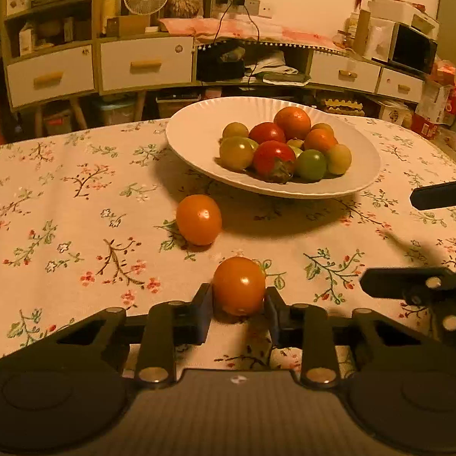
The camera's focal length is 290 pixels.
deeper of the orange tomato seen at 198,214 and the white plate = the white plate
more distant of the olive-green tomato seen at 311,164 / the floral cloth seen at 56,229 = the olive-green tomato
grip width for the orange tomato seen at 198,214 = 1.2 inches
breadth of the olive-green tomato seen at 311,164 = 1.1 inches
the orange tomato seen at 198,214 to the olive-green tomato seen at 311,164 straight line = 4.3 inches
